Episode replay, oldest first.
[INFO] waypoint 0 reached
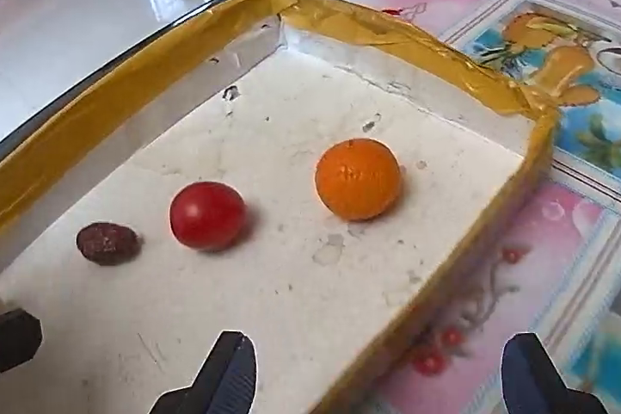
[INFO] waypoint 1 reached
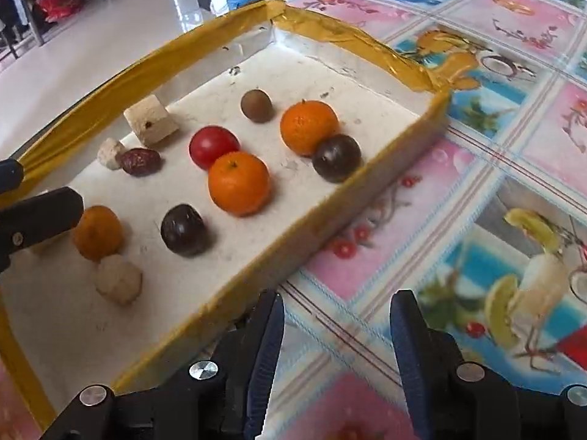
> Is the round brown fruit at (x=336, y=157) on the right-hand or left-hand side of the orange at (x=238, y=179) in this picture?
right
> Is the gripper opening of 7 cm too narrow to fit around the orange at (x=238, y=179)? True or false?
false
